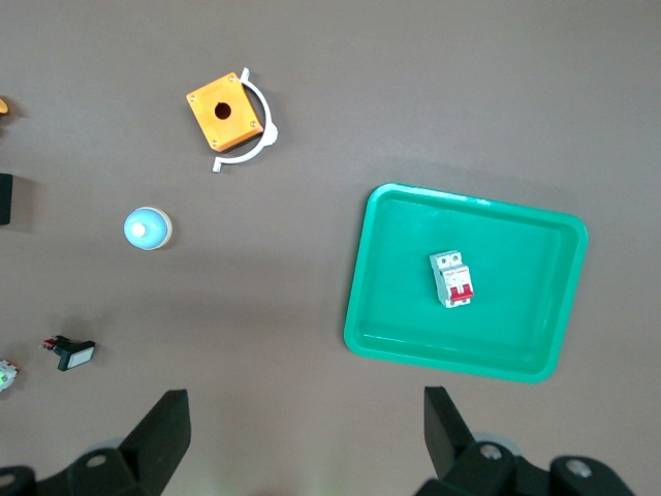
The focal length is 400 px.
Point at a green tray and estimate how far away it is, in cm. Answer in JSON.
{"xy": [524, 252], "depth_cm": 61.4}
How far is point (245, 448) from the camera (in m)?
0.653
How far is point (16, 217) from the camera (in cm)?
59.7
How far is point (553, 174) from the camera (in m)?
0.600
